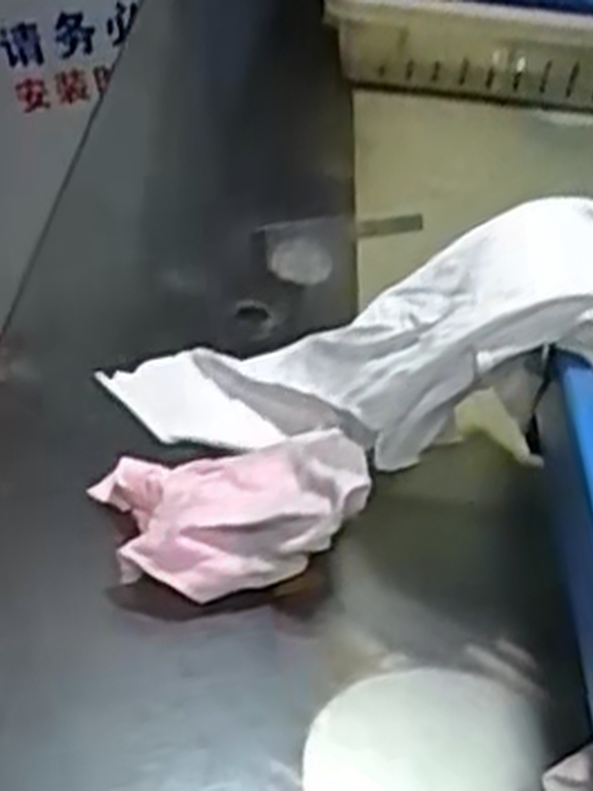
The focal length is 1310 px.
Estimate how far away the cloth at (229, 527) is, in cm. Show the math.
Edge pixels: (88, 495), (366, 458)
Actual span ≈ 9.9 cm
Span in the image = √((366 − 88)² + (495 − 458)²) = 280 px
Distance = focal length × actual span / span in the image = 1310 × 9.9 / 280 = 46.3 cm
